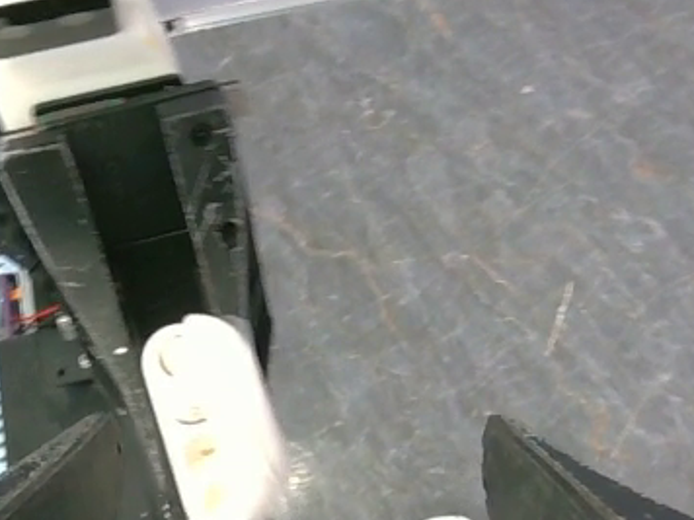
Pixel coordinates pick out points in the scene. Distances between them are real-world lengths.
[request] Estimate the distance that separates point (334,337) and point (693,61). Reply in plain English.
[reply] They're about 17.6 inches apart.
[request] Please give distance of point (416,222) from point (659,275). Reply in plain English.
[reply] Roughly 7.9 inches.
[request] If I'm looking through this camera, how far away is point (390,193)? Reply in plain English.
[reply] Approximately 25.8 inches.
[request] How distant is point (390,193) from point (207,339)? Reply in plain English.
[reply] Estimated: 17.2 inches.
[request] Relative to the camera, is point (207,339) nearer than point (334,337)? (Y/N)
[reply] Y
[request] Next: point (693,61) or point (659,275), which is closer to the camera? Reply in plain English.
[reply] Point (659,275) is closest.
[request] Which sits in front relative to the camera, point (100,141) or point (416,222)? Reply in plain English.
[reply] Should be point (100,141).
